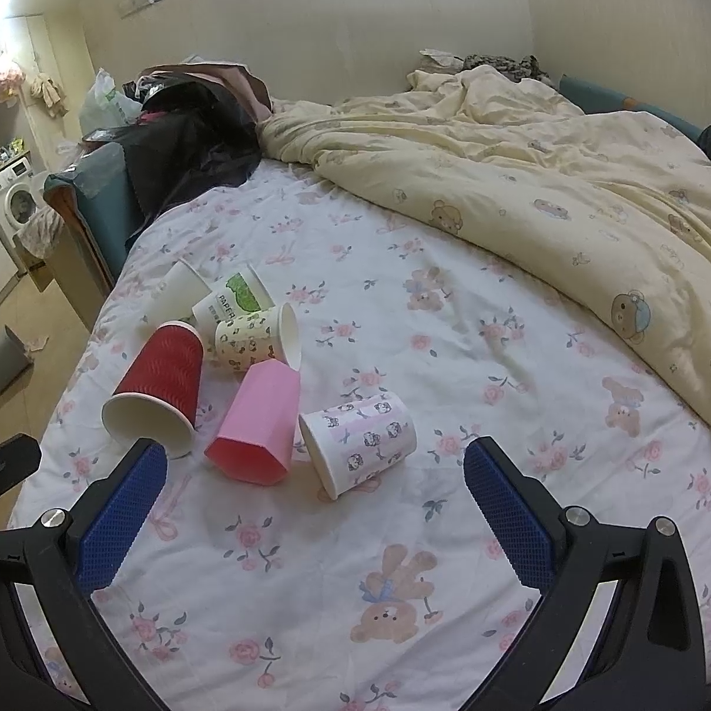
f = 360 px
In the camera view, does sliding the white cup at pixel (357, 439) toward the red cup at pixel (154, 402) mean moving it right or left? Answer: left
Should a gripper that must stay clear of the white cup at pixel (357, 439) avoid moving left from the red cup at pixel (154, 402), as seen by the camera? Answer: no
